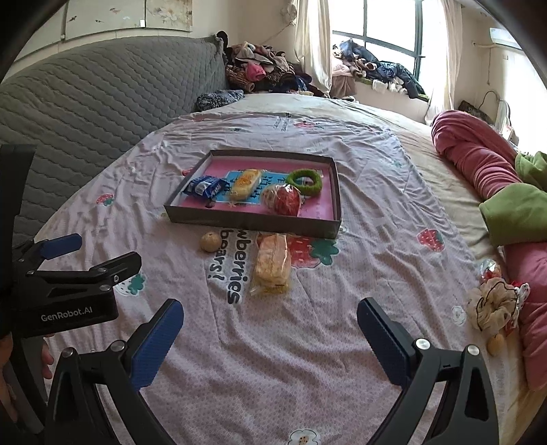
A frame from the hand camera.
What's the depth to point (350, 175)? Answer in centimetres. Approx. 45.1 centimetres.
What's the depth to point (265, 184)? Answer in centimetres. Approx. 42.0 centimetres.
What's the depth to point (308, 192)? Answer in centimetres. Approx. 37.8 centimetres.
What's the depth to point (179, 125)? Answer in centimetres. Approx. 73.7 centimetres.
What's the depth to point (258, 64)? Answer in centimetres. Approx. 136.0 centimetres.
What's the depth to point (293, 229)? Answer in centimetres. Approx. 32.5 centimetres.
